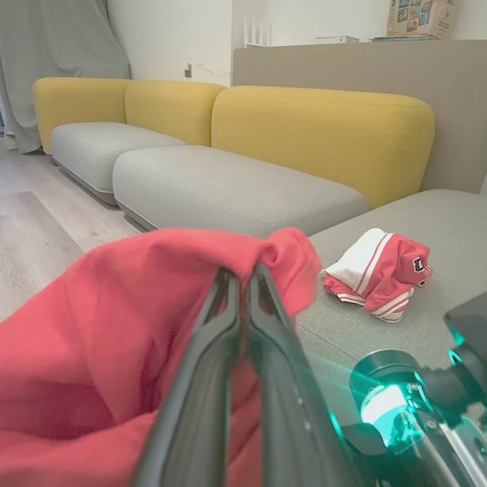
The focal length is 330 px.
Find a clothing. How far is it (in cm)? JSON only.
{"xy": [381, 268], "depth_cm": 50.6}
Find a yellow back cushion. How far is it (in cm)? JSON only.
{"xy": [352, 137], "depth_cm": 128.4}
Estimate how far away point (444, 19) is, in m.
1.356
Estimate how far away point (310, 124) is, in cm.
142.1
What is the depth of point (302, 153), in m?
1.486
